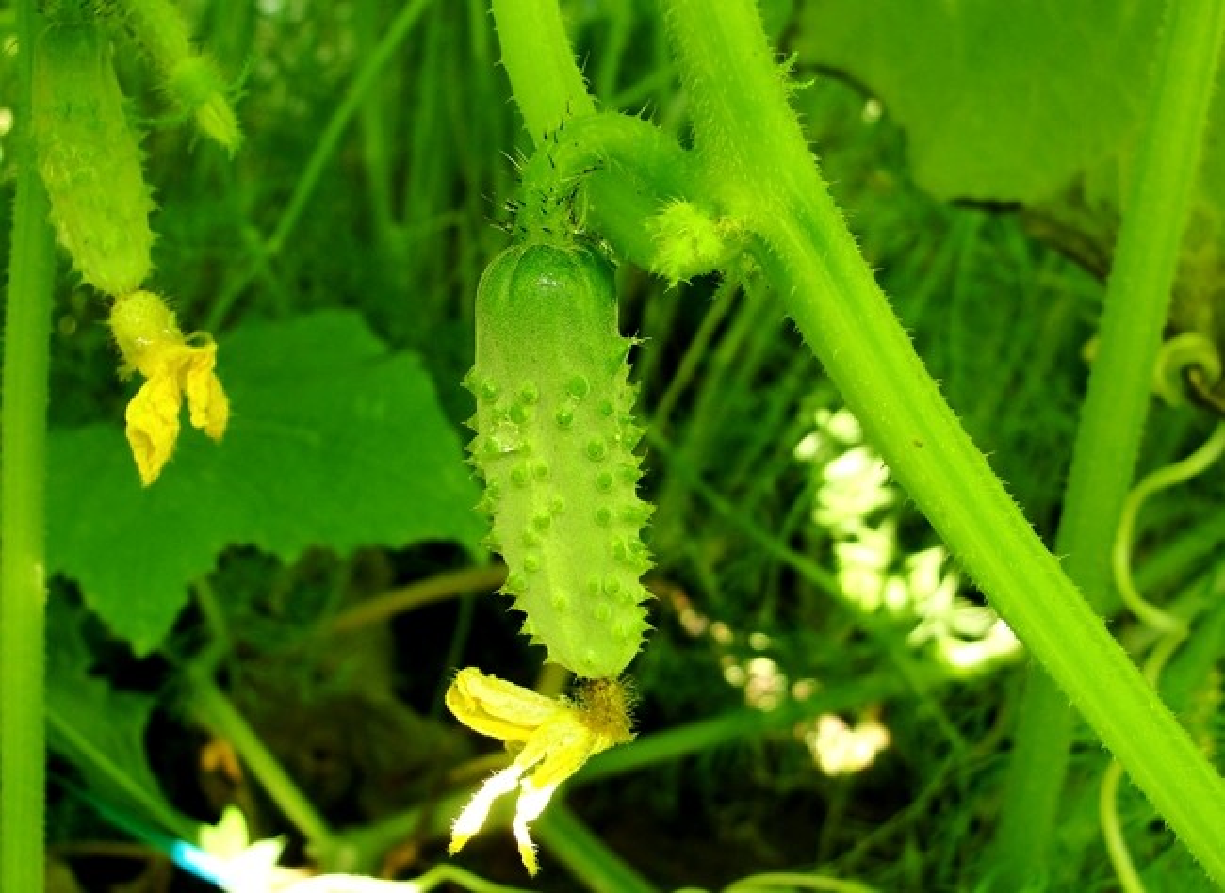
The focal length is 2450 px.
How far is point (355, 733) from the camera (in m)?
0.484
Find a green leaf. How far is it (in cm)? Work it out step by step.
Position in the image: (266, 473)
Edge pixels: (48, 549), (440, 409)
Size in the image = sqrt((440 - 48)^2 + (549 - 409)^2) = 416 px
Physical size: about 7.1 cm
Distance from the camera = focal length * physical size / size in the image = 2450 * 7.1 / 416 = 41.8 cm
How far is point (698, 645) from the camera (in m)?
0.511
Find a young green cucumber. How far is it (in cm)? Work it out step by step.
Position in the image: (560, 454)
Edge pixels: (534, 243), (590, 677)
Size in the image = sqrt((590 - 534)^2 + (677 - 243)^2) = 438 px
Physical size: about 4.7 cm
Distance from the camera = focal length * physical size / size in the image = 2450 * 4.7 / 438 = 26.3 cm
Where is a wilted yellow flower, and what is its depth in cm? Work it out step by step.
Position in the image: (534, 743)
Edge pixels: (451, 828), (613, 679)
Size in the image = sqrt((613 - 451)^2 + (828 - 679)^2) = 220 px
Physical size: about 2.4 cm
Distance from the camera = focal length * physical size / size in the image = 2450 * 2.4 / 220 = 26.7 cm
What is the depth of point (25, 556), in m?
0.320
